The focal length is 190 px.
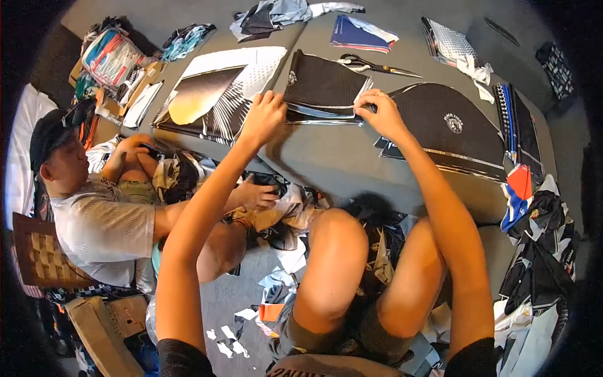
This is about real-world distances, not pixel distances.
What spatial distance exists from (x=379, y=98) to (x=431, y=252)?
30.0cm

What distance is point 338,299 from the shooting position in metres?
0.282

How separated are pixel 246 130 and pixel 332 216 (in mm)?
229

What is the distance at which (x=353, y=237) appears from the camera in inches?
11.19

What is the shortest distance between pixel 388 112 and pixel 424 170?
13.0cm

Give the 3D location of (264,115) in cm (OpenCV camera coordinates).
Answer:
(-7.2, -14.8, 34.8)

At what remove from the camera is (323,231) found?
0.972ft

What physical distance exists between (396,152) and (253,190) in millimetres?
468

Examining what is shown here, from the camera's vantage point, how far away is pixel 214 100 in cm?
51.8

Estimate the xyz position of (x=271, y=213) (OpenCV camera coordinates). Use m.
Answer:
(-0.113, 0.081, 0.721)

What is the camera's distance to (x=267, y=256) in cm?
78.8

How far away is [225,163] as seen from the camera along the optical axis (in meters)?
0.320

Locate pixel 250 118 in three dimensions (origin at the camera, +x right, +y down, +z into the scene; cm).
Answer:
(-10.0, -14.6, 35.2)

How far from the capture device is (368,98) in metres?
0.342

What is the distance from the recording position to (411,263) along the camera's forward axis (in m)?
0.271

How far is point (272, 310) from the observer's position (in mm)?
666

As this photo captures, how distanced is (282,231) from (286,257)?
107 mm

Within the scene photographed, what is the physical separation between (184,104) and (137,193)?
411mm
